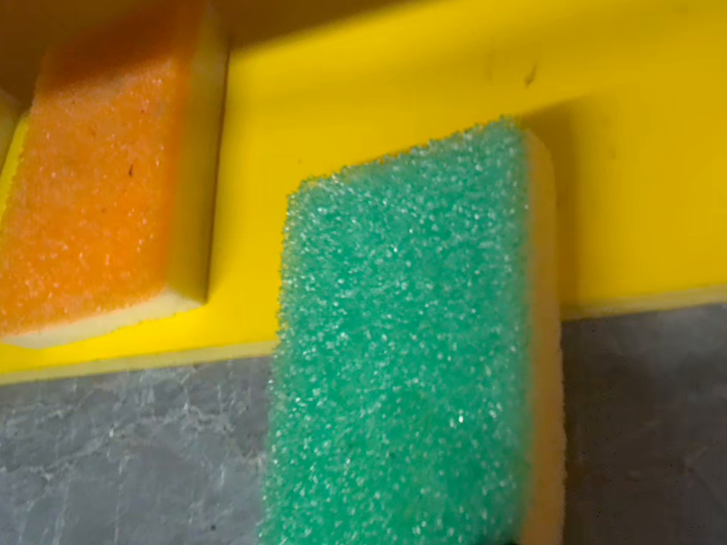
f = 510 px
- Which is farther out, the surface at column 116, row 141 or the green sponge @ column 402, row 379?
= surface at column 116, row 141
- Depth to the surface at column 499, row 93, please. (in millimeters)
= 153
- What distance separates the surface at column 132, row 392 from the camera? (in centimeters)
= 20.0
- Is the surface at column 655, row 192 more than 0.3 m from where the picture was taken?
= No.
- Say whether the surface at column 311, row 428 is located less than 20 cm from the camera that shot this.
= Yes.
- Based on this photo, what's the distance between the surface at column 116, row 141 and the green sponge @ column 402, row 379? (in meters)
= 0.138
